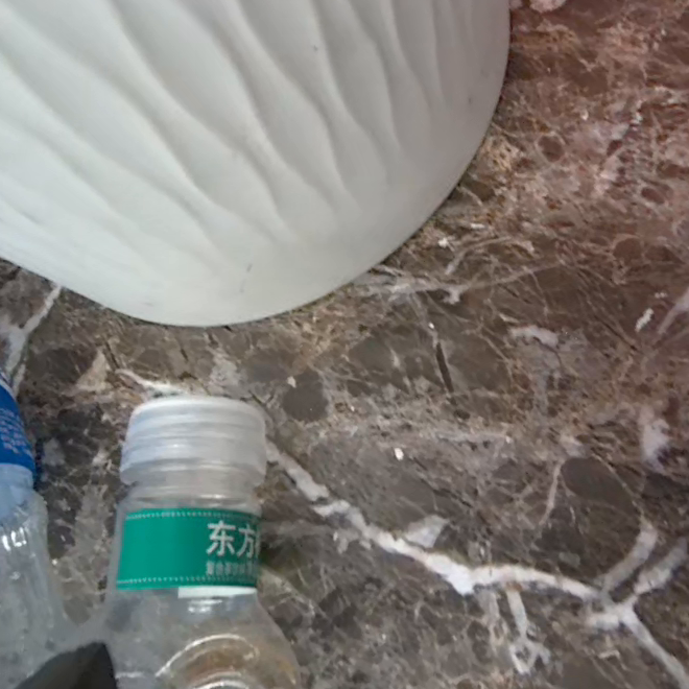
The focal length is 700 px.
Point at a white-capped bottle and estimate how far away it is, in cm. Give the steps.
Pixel: (198, 500)
Opposite edges: (108, 642), (293, 656)
Apparent size = √((293 − 108)² + (656 − 642)²) = 186 px
Physical size ≈ 4.8 cm
Depth = focal length × physical size / apparent size = 700 × 4.8 / 186 = 18.1 cm
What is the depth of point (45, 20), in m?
0.119
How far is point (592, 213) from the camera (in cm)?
24.2
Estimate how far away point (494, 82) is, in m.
0.250
